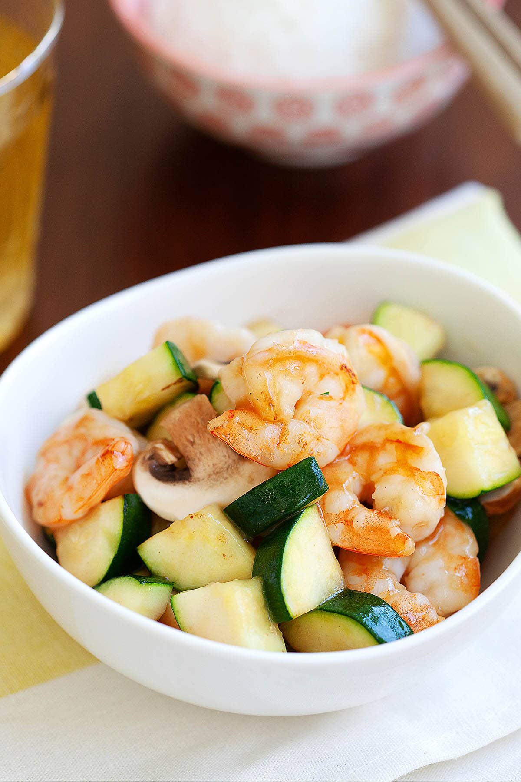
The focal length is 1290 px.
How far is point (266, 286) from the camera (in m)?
0.438
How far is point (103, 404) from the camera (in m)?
0.390
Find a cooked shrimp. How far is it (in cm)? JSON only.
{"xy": [291, 399], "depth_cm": 35.5}
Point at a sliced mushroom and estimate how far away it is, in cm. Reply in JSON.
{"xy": [199, 471], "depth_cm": 36.5}
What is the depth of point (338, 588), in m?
0.349
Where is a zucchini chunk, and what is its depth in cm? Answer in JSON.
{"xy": [346, 623], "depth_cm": 33.1}
